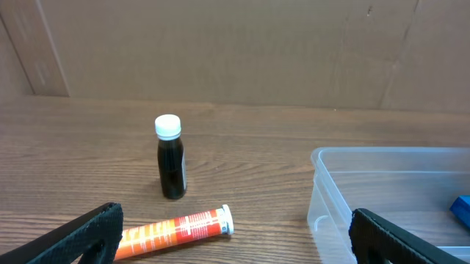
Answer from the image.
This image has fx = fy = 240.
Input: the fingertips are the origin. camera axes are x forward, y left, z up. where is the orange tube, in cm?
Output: 15.3, 8.2, -7.4
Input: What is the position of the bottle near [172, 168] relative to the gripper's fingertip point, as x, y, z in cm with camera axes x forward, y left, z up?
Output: 20.4, 8.0, -1.0
